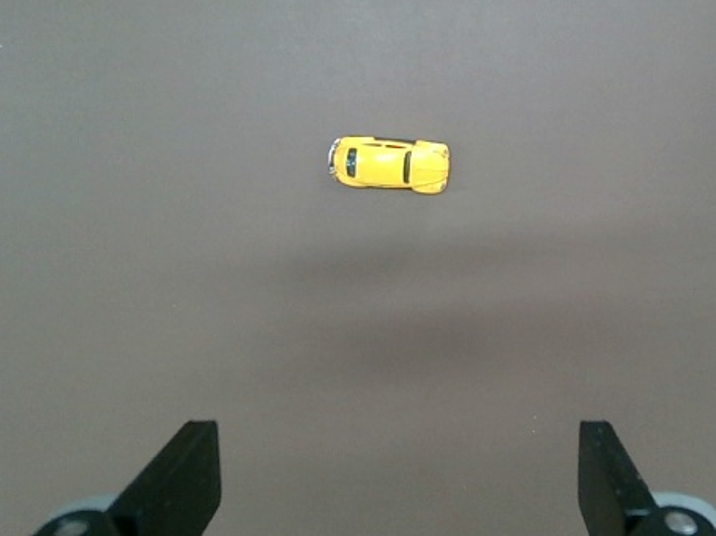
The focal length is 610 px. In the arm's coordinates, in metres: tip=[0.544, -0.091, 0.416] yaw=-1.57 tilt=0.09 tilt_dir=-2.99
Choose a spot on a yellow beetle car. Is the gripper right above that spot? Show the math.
Yellow beetle car: at (363, 163)
Spot straight below the gripper: (423, 192)
Error right in the picture ≈ -0.053 m
Error up in the picture ≈ 0.031 m
Picture right, in the arm's axes = (cos(yaw), sin(yaw)) = (cos(-1.57), sin(-1.57)) = (0.001, -1.000)
Picture up, in the arm's axes = (-sin(yaw), cos(yaw)) = (1.000, 0.001)
Move = error right × picture right + error up × picture up = -0.053 × (0.001, -1.000) + 0.031 × (1.000, 0.001) = (0.031, 0.053) m
New position = tip + move = (0.544, -0.091) + (0.031, 0.053) = (0.575, -0.038) m
Length of the move = √(0.031² + 0.053²) = 0.061 m
Lined up (within 0.02 m)? 0.061 ≥ 0.02, so no
